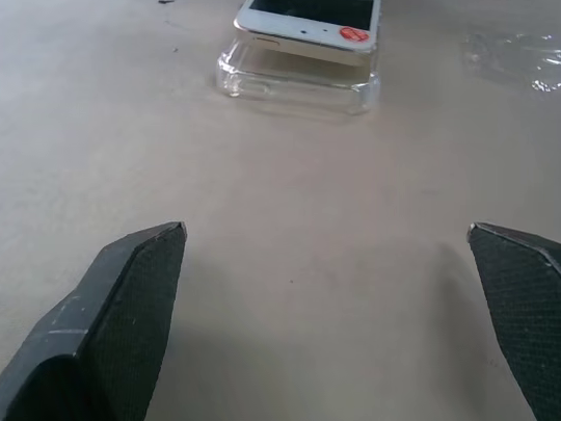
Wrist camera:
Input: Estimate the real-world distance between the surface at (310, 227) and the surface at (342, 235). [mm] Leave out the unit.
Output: 9
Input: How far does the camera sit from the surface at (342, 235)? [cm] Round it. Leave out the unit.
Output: 11
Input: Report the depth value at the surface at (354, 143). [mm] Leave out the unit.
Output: 137
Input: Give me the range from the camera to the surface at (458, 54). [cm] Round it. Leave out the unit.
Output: 18
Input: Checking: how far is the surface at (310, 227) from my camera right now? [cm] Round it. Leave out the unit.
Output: 11
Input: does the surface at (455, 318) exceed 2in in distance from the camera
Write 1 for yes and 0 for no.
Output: 1
